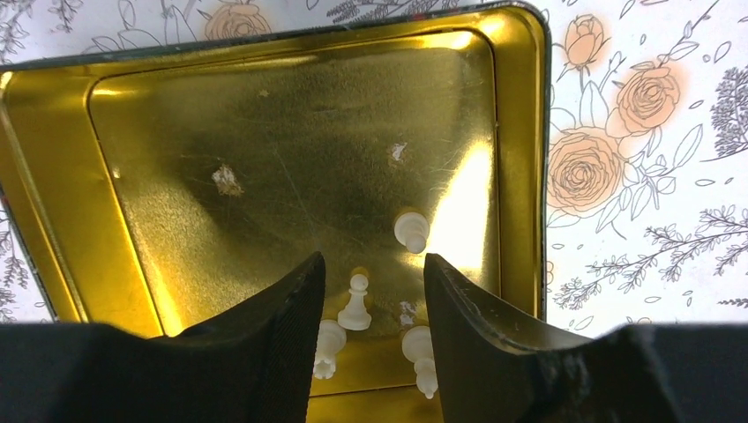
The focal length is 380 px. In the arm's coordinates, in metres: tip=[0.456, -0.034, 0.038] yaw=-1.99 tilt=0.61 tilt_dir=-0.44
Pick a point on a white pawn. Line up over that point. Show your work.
White pawn: at (354, 319)
Going straight down, the gripper lands at: (375, 239)
Error right in the image: about -0.010 m
Error up in the image: about -0.035 m
Image right, in the arm's axes = (cos(yaw), sin(yaw)) = (cos(-1.99), sin(-1.99)) = (-0.407, -0.913)
Image up, in the arm's axes = (-sin(yaw), cos(yaw)) = (0.913, -0.407)
Move = error right * image right + error up * image up = -0.010 * (-0.407, -0.913) + (-0.035) * (0.913, -0.407) = (-0.028, 0.023) m
New position = tip + move = (0.456, -0.034) + (-0.028, 0.023) = (0.428, -0.011) m
Length of the move = sqrt((-0.028)^2 + 0.023^2) = 0.036 m
Lined up before moving (within 0.02 m)? 0.036 >= 0.02, so no
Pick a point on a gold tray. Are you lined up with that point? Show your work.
Gold tray: at (370, 122)
Going straight down, the gripper lands at: (375, 239)
Error right in the image: about -0.002 m
Error up in the image: about 0.053 m
Image right, in the arm's axes = (cos(yaw), sin(yaw)) = (cos(-1.99), sin(-1.99)) = (-0.407, -0.913)
Image up, in the arm's axes = (-sin(yaw), cos(yaw)) = (0.913, -0.407)
Move = error right * image right + error up * image up = -0.002 * (-0.407, -0.913) + 0.053 * (0.913, -0.407) = (0.049, -0.020) m
New position = tip + move = (0.456, -0.034) + (0.049, -0.020) = (0.505, -0.054) m
Length of the move = sqrt(0.049^2 + (-0.020)^2) = 0.053 m
Lined up (within 0.02 m)? 0.053 >= 0.02, so no
